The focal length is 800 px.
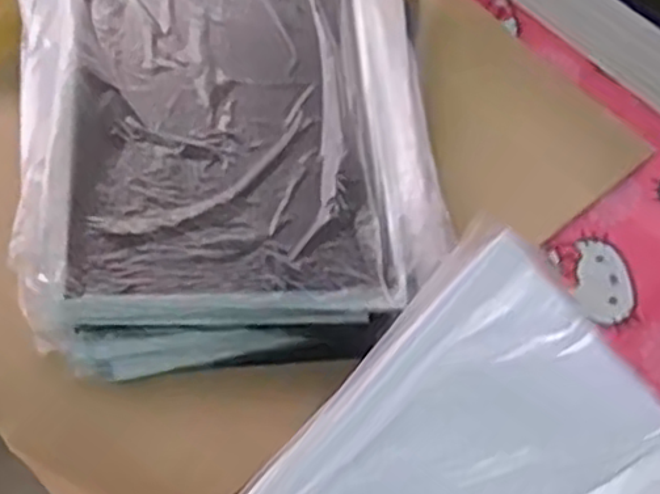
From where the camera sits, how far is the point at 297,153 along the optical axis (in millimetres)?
681

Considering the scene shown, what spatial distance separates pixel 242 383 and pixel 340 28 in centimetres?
33.7

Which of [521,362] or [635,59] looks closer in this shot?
[521,362]

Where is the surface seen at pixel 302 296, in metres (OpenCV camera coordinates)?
(-0.022, 0.039, 0.613)

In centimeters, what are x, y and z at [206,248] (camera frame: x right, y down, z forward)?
(-9.6, 0.2, 61.8)

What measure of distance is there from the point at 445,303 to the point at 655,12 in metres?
0.46

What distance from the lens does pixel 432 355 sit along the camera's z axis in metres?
0.51

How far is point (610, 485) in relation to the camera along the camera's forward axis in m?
0.52

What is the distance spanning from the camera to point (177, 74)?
710 mm

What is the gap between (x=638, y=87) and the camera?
0.82m

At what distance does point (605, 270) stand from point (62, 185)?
45.7 cm

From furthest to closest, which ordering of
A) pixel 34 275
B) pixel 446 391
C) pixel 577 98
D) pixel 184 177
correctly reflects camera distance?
1. pixel 577 98
2. pixel 184 177
3. pixel 34 275
4. pixel 446 391

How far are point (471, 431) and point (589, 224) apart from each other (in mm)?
299

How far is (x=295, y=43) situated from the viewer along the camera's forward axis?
740 millimetres

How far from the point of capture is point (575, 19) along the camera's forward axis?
0.85 m

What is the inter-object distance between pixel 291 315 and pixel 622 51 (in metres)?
0.45

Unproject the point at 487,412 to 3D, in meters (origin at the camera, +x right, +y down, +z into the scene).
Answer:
(0.100, 0.106, 0.513)

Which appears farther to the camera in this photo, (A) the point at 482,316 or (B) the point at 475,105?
(B) the point at 475,105

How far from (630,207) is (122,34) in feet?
1.55

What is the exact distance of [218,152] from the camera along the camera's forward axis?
672mm

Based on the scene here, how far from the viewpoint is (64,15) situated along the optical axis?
2.325 feet

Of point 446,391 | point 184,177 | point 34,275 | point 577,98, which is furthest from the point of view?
point 577,98

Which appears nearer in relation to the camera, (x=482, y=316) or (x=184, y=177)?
(x=482, y=316)
